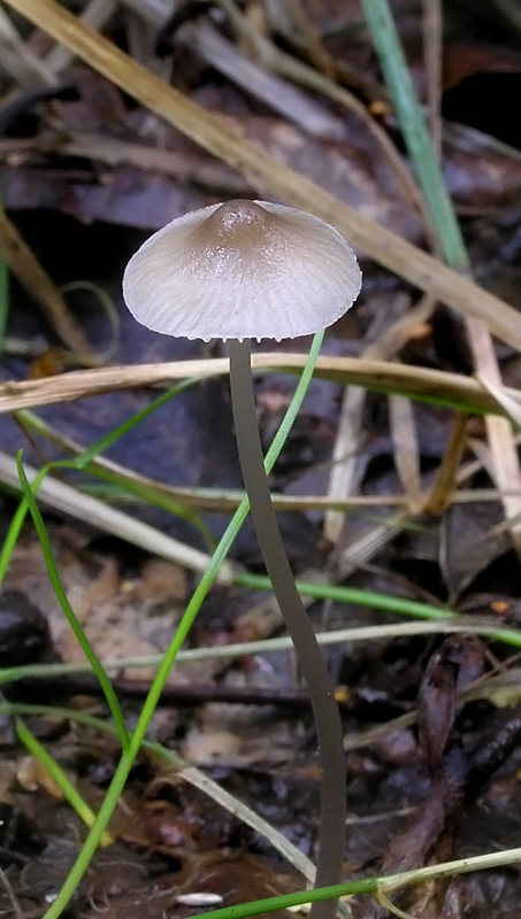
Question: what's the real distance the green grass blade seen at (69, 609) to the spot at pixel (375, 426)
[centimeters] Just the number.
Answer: 6.9

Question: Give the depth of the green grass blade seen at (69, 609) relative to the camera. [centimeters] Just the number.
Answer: 12.0

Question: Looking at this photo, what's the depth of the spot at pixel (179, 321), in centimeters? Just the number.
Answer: 10.4

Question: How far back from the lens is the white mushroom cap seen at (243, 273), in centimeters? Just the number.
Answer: 10.5

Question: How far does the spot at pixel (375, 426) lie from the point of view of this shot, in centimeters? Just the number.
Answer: 17.9

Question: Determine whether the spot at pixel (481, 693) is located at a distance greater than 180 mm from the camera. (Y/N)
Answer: N

